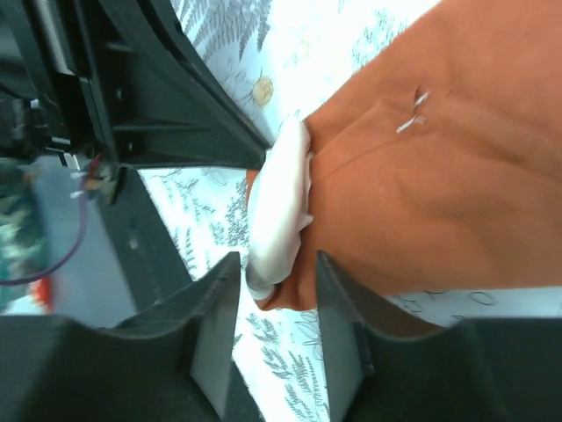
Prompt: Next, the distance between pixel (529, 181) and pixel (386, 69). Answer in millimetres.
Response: 65 millimetres.

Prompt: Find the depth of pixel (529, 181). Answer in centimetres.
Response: 10.6 centimetres.

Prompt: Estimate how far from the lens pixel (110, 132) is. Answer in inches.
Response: 6.7 inches.

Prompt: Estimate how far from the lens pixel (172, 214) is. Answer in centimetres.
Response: 29.9 centimetres.

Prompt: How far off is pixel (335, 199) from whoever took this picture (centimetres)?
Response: 15.7 centimetres.

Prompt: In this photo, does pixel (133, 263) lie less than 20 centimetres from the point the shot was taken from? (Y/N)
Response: N.

